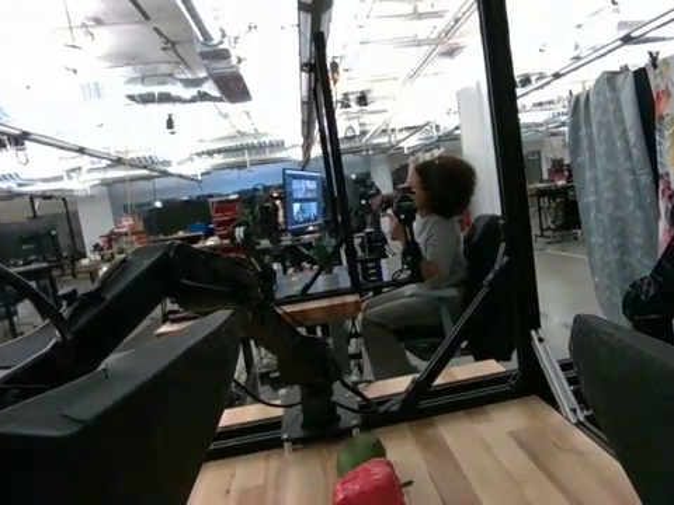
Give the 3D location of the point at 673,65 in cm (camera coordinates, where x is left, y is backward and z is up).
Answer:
(-170.9, -216.5, 95.5)

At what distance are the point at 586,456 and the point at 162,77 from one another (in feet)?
17.164

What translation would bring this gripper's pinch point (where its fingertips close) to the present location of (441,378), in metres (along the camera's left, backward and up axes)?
(-0.174, -0.712, -0.211)

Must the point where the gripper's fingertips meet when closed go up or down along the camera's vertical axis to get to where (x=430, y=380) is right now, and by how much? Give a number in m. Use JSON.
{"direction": "down", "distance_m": 0.186}

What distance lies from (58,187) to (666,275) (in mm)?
6064

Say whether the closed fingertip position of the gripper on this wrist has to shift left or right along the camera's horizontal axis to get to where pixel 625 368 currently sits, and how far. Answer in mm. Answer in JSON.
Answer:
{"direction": "right", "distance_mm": 37}

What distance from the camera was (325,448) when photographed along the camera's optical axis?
0.679 m

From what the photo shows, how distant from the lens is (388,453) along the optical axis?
638mm

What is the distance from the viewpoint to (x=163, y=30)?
13.644 feet

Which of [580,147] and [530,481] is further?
[580,147]

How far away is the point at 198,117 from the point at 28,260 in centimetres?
234.2

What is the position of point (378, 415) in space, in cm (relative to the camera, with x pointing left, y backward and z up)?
(-6.6, -71.2, -25.8)

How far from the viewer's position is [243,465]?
0.677 m

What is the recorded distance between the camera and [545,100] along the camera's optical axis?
4644mm

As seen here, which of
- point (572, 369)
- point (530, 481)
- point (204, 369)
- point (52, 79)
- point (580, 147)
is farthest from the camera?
point (52, 79)

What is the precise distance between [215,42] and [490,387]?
405.9 centimetres

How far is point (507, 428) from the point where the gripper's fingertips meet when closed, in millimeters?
629

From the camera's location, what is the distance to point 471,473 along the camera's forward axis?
55.8 centimetres

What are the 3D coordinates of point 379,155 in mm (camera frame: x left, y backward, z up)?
(-503, -5250, 1127)

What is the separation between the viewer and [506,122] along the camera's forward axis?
68.3 cm

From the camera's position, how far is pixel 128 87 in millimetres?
4848

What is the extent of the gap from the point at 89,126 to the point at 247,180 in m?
1.772

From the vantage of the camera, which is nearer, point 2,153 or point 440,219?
point 440,219

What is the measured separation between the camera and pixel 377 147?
5230 millimetres

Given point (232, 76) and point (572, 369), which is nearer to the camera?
point (572, 369)

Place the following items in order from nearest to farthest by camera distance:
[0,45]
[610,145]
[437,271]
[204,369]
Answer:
[204,369], [437,271], [610,145], [0,45]

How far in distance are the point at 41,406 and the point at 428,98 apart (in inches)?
212.85
